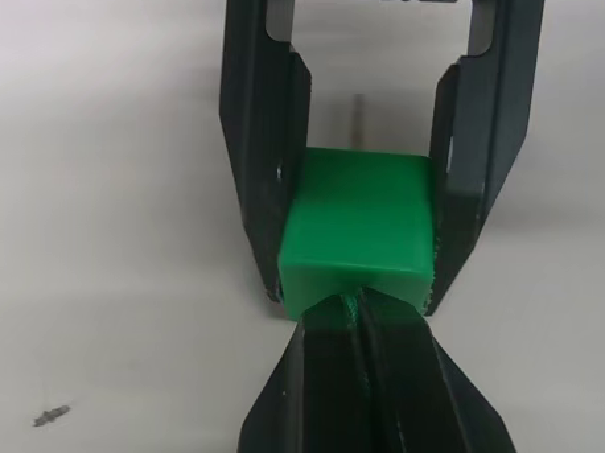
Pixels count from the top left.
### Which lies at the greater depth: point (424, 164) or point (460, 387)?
point (424, 164)

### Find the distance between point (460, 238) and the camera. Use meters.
0.100

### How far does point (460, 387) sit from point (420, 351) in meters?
0.007

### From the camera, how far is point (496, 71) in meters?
0.094

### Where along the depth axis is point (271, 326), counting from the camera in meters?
0.113

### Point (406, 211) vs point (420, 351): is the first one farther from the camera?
yes

